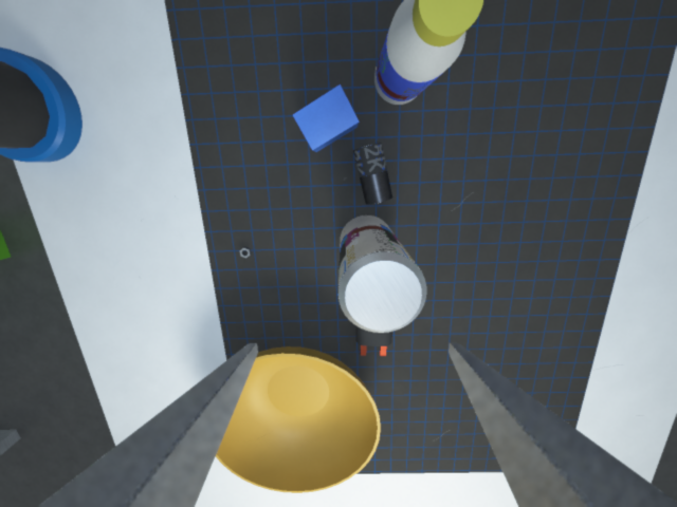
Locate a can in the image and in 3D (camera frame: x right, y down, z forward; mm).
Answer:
(378, 277), at (23, 14, 168)

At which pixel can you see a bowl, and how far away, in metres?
[300, 423], 0.364 metres

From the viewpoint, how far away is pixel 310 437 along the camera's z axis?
0.361m

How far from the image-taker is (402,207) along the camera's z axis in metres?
0.289

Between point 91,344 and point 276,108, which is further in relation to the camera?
point 91,344

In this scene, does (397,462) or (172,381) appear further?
(397,462)

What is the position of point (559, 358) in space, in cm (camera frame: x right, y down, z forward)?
(25.6, 12.2, 33.8)

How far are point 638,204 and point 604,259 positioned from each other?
0.195 feet

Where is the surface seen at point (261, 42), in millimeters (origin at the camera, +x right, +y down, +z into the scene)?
(-66, -180, 250)

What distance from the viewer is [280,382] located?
34.8 cm

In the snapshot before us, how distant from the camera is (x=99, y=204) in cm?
29.3

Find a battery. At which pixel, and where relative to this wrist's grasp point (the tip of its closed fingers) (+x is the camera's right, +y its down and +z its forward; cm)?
(372,173), offset (2.5, -10.3, 15.3)

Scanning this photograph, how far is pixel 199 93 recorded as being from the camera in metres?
0.262

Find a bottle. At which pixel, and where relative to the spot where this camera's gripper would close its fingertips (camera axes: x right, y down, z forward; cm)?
(422, 45), offset (4.0, -14.4, 5.4)

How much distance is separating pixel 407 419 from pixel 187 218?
13.81 inches

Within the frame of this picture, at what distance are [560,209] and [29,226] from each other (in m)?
1.640

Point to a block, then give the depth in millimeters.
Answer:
(326,118), 230 millimeters

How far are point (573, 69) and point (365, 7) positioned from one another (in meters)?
0.187

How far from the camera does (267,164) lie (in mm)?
279

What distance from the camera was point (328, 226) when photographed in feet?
0.971

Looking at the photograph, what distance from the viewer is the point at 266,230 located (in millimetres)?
298

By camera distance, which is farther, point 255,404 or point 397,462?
point 397,462

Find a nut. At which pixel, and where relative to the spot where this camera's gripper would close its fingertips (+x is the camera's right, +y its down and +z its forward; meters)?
(243,255), offset (-0.103, -0.031, 0.200)
